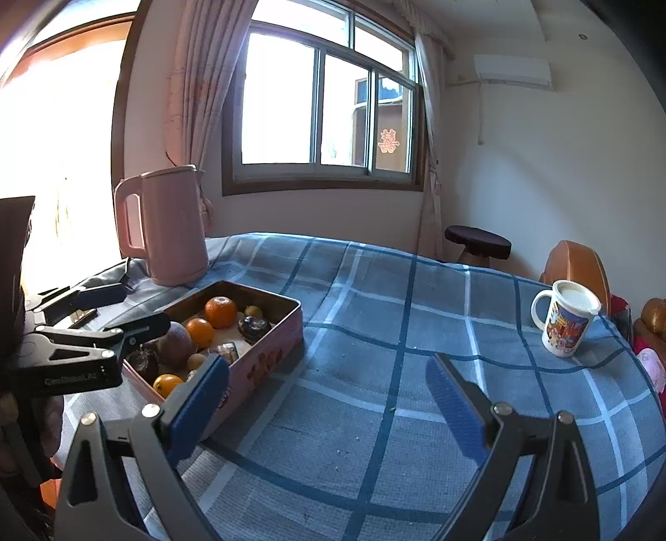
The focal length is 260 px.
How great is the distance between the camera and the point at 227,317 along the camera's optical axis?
1.054 feet

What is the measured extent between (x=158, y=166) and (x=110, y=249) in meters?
0.454

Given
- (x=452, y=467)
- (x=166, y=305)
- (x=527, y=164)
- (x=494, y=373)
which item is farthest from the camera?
(x=527, y=164)

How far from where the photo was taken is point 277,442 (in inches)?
7.25

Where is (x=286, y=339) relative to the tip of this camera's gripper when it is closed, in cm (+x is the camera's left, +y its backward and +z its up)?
(4.6, -15.7, -2.6)

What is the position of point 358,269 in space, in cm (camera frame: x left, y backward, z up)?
(-6.0, -45.6, 2.8)

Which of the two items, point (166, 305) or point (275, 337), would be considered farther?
point (166, 305)

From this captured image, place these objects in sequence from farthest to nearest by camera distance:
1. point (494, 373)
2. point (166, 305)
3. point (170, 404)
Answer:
point (166, 305) > point (494, 373) > point (170, 404)

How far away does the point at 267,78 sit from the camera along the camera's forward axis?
42.70 inches

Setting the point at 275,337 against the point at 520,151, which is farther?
the point at 520,151

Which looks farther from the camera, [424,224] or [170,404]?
[424,224]

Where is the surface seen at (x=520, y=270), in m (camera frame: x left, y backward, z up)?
(-1.888, -1.932, 0.142)

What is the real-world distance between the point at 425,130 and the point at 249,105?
170.0cm

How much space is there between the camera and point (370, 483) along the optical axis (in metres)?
0.151

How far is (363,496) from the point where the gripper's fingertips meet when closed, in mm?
125

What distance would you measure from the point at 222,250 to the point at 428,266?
44.5cm

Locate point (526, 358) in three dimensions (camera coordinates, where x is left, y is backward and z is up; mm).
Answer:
(-293, -273, -106)

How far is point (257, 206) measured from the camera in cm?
129.5

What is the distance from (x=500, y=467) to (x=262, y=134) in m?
1.551

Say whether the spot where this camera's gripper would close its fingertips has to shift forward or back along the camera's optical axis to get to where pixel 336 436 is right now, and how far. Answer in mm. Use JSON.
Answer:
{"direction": "forward", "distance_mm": 65}

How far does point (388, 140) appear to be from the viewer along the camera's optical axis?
1941mm

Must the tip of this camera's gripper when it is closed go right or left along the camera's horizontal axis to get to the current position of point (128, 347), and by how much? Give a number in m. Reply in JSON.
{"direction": "left", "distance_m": 0.123}

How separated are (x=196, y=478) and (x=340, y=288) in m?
0.349

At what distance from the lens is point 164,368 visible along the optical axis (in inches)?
9.30

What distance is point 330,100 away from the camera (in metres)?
1.409

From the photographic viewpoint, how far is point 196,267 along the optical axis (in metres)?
0.472

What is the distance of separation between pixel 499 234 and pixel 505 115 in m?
1.214
